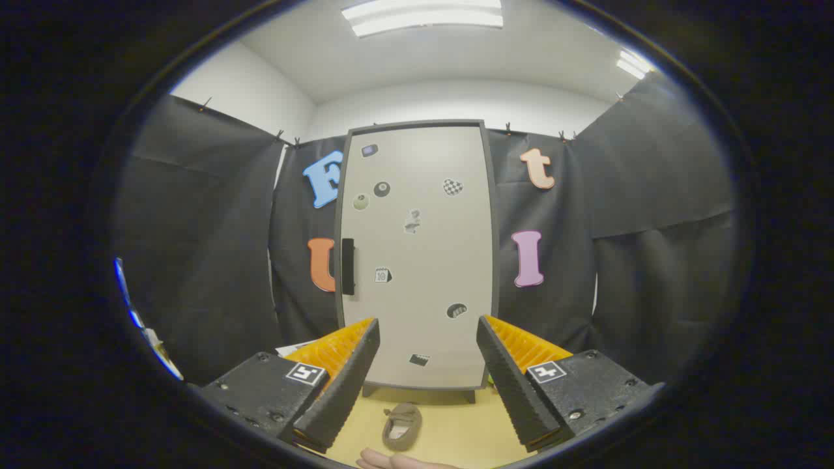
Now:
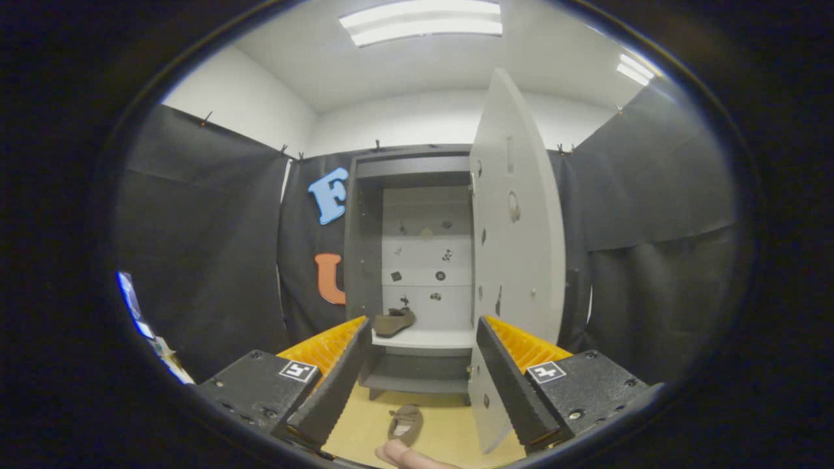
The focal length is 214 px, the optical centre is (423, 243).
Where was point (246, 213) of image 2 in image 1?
[243, 201]
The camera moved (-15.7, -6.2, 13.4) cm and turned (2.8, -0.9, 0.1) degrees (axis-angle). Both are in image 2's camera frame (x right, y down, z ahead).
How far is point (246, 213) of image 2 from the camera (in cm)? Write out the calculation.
Match in image 1: (243, 201)
Lens distortion: too large to triangulate
Depth ≈ 85.1 cm
